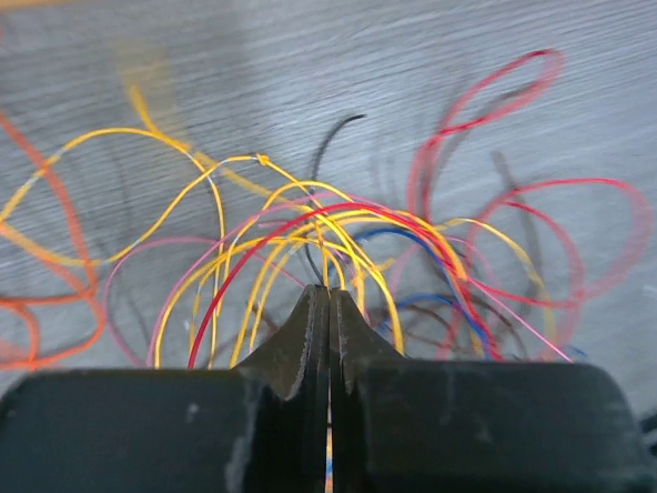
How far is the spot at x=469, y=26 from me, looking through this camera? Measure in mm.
202 mm

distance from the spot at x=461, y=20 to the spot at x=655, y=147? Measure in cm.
15 cm

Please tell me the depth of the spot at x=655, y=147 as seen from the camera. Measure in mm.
248 mm

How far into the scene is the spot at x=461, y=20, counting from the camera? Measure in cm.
20 cm

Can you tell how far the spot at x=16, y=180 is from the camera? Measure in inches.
7 in

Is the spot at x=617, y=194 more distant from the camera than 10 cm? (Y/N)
Y

